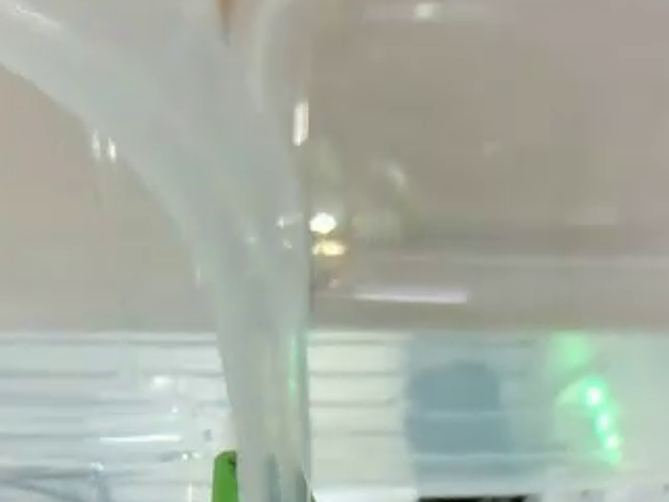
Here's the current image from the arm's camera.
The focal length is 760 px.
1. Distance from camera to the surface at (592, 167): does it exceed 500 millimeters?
no
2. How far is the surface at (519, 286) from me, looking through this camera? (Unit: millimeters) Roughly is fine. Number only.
355
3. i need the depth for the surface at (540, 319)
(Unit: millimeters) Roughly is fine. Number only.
366
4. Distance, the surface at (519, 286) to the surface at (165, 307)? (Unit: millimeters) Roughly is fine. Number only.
168
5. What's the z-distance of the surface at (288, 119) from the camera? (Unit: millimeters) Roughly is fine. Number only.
303
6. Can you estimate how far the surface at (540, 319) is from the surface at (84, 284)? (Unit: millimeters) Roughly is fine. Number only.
220
